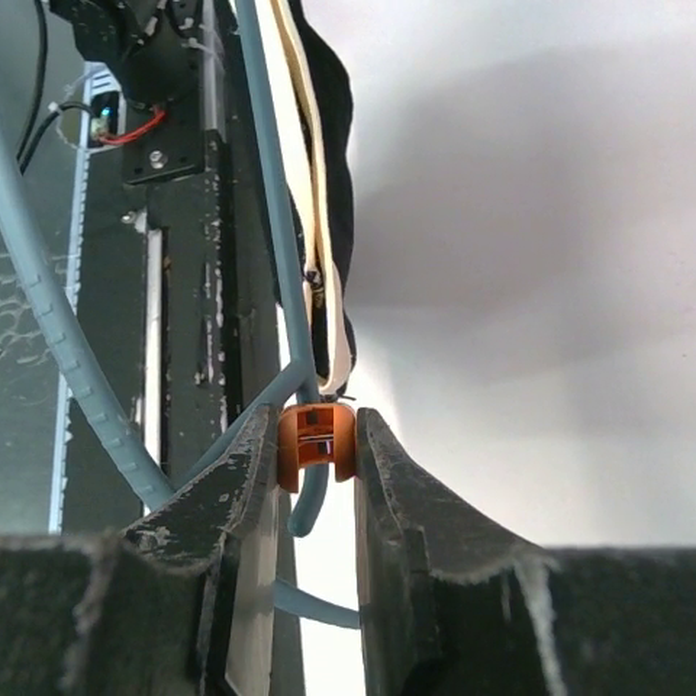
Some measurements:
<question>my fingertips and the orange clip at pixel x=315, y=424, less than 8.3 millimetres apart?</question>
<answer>No.</answer>
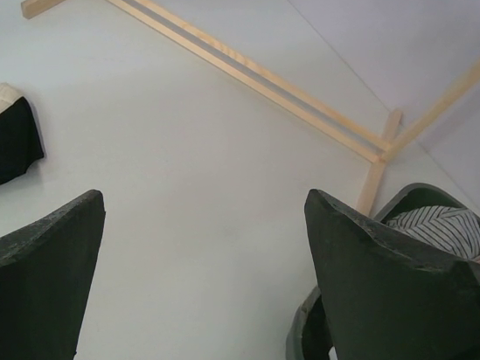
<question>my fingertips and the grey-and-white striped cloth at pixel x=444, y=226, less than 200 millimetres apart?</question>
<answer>No.</answer>
